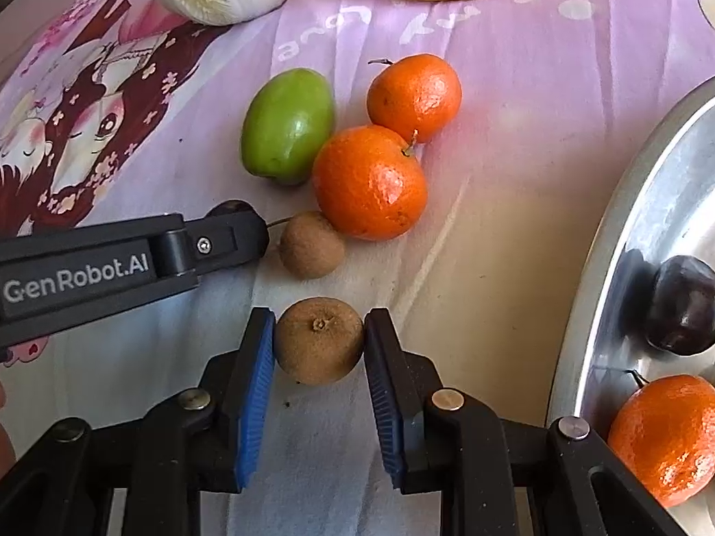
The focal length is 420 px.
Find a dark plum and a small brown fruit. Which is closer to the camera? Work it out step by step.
Dark plum: pixel (670, 318), depth: about 8.1 cm
Small brown fruit: pixel (320, 333), depth: about 10.9 cm
Depths: 8.1 < 10.9
Closer to the camera: dark plum
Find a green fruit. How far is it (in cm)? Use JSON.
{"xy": [290, 117], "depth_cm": 15.9}
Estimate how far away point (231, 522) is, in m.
0.118
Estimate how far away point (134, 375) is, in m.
0.165
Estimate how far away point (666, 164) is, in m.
0.089
